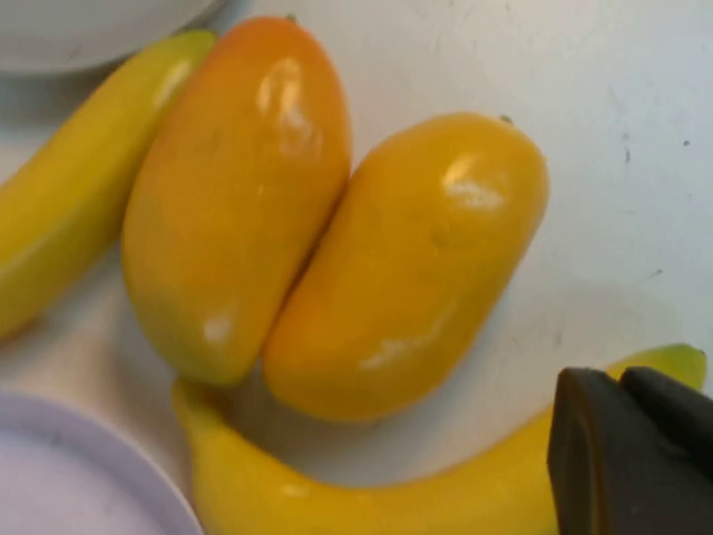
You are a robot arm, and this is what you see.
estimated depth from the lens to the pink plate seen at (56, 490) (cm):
24.5
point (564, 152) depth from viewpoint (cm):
26.6
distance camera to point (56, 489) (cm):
24.5
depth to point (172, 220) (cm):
21.5
